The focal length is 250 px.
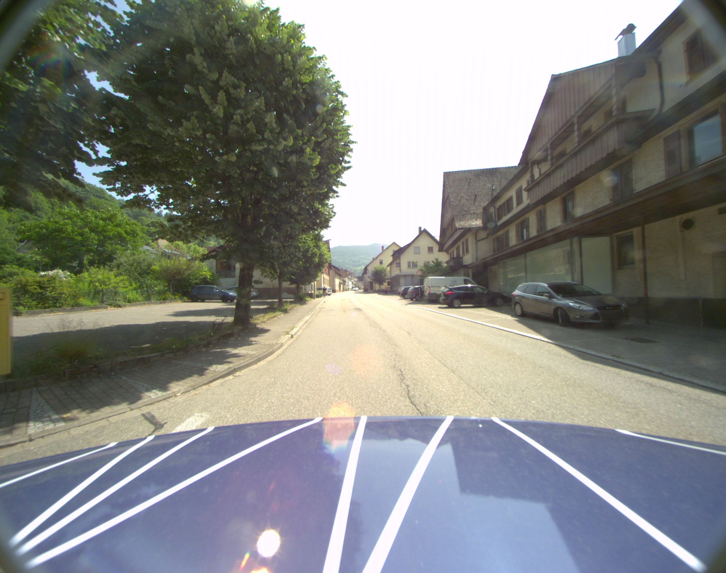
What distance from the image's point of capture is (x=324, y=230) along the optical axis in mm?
10916

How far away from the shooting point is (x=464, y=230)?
2433 centimetres

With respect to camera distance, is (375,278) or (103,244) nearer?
(103,244)

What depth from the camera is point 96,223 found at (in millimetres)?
32203

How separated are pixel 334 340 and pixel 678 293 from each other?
36.0 ft

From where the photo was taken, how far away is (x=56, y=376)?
3.88m

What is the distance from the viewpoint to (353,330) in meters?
9.75

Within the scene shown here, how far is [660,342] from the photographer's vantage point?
6.48 metres

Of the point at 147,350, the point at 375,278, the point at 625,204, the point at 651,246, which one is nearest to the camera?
the point at 147,350

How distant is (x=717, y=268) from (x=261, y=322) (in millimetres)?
14693

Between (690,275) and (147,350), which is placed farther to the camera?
(690,275)

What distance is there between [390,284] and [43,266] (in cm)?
5888

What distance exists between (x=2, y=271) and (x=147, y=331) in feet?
101

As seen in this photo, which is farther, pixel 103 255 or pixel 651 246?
pixel 103 255

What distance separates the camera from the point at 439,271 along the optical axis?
23.1 m

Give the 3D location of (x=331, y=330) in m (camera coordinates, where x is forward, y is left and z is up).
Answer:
(9.90, 1.27, -1.61)

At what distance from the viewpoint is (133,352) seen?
6135 mm

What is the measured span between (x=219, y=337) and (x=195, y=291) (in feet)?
58.9

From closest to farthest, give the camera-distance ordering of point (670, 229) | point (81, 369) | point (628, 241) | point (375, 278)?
1. point (81, 369)
2. point (670, 229)
3. point (628, 241)
4. point (375, 278)

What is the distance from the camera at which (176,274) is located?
21518 mm

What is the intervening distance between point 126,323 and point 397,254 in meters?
46.9

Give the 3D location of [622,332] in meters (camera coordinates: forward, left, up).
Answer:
(7.72, -7.80, -1.31)

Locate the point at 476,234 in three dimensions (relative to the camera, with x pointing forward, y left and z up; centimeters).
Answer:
(2402, -1057, 513)
